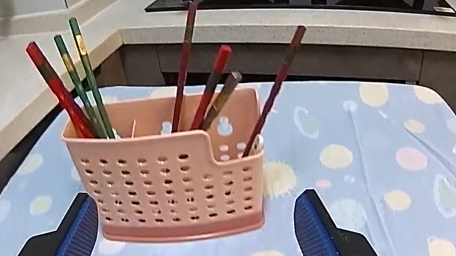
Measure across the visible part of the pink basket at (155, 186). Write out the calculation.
True size: about 17.9 cm
Opposite edges: (81, 178), (262, 159)
Size in pixels = sqrt((262 - 81)^2 + (178 - 159)^2) = 182 px
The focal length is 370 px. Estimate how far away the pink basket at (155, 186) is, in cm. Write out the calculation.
Distance from the camera = focal length * true size / size in pixels = 370 * 17.9 / 182 = 36.4 cm
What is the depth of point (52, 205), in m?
0.454
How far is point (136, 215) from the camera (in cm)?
37.9
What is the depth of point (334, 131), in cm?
51.6
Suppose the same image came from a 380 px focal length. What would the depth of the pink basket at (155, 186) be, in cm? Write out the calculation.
Distance from the camera = focal length * true size / size in pixels = 380 * 17.9 / 182 = 37.4 cm
